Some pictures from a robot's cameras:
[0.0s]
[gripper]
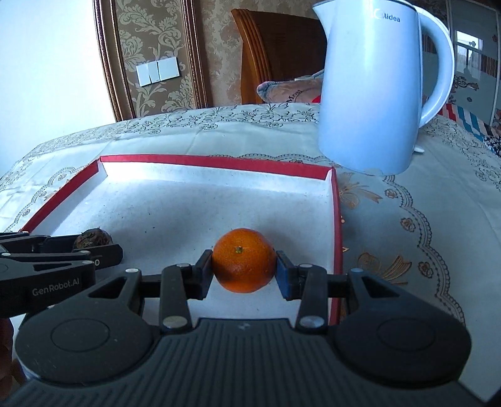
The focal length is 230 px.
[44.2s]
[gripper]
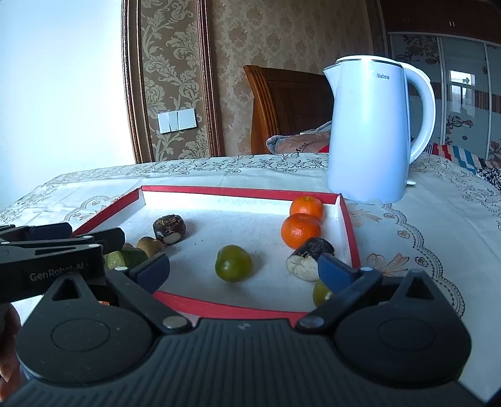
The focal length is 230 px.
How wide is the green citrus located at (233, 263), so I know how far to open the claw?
About 33 mm
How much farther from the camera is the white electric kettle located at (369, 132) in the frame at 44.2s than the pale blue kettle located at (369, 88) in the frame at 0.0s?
85 mm
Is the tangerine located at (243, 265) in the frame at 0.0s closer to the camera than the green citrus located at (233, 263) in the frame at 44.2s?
Yes
